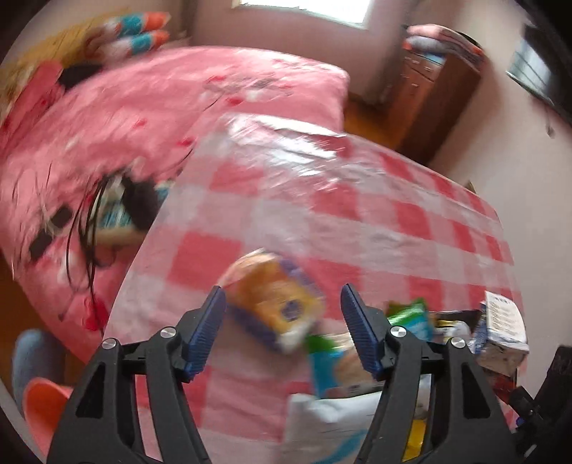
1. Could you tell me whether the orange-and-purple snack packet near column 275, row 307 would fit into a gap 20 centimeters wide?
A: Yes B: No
A: Yes
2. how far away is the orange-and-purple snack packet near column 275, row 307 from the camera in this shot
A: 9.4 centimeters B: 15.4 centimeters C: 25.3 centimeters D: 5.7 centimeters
B: 15.4 centimeters
